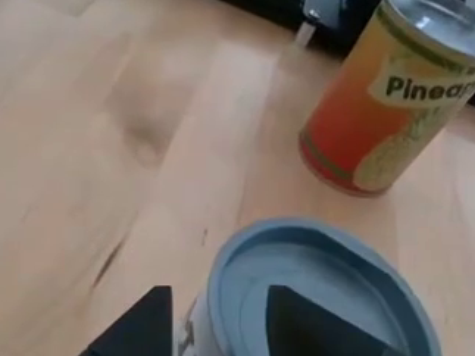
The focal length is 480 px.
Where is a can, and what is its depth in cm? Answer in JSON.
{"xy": [428, 50], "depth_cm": 22.0}
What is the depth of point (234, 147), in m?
0.29
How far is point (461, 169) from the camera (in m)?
0.34
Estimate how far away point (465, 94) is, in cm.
23.6
